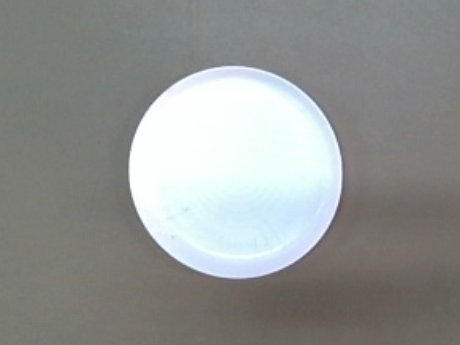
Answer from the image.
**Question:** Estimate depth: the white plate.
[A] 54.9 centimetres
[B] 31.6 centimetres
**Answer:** A

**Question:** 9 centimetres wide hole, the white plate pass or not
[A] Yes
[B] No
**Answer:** B

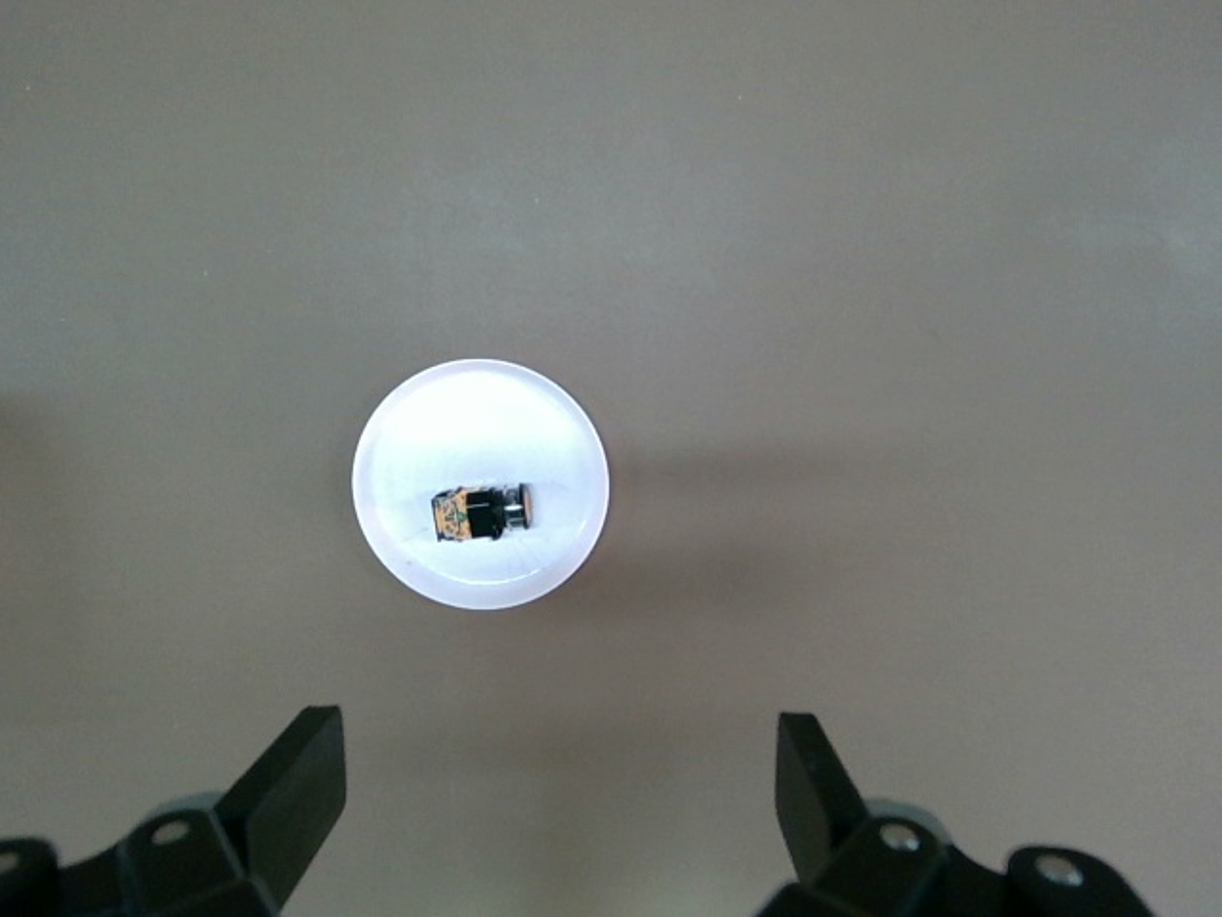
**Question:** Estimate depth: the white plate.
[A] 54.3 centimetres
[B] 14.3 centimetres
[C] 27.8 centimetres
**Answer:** A

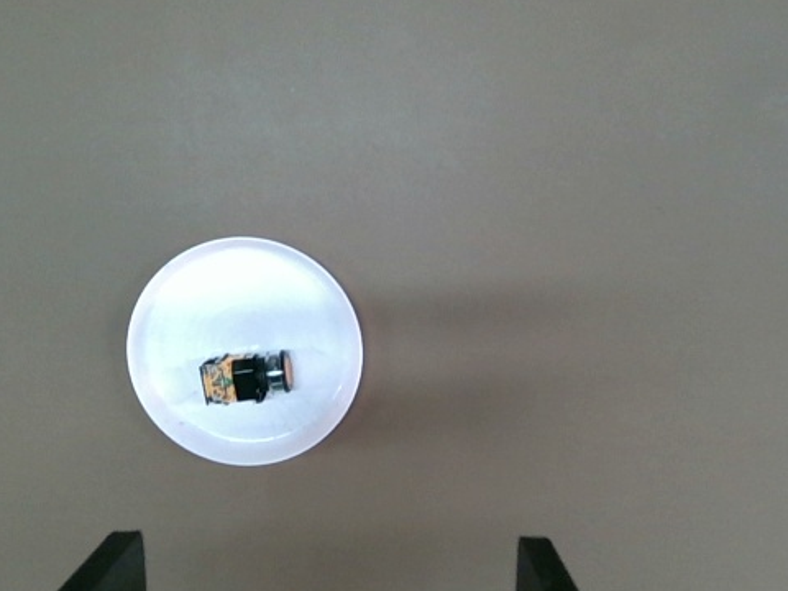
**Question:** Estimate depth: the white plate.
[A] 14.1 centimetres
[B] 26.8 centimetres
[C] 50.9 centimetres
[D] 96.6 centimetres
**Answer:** C

